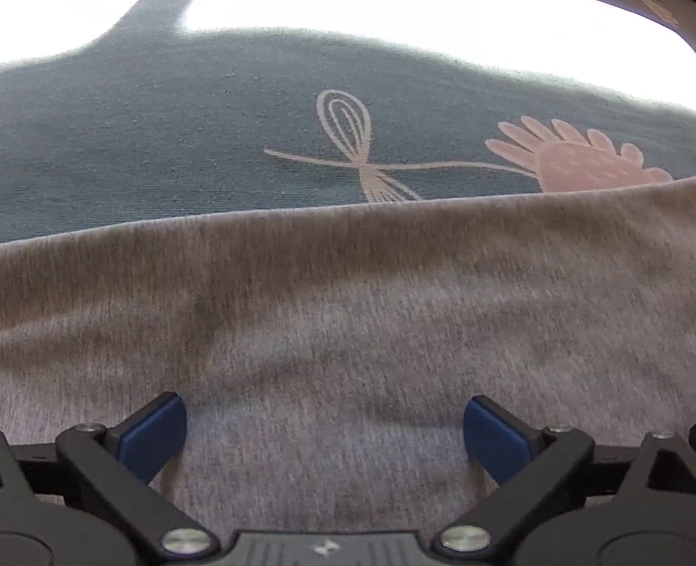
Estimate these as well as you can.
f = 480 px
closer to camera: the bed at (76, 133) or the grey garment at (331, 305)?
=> The grey garment.
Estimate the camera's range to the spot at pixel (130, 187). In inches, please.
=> 7.9 in.
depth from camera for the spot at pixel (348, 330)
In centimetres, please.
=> 16.9 cm.
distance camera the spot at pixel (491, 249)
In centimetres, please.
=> 19.4 cm.
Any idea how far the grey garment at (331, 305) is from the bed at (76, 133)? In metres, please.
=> 0.174 m.
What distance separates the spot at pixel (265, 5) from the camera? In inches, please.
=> 12.8 in.
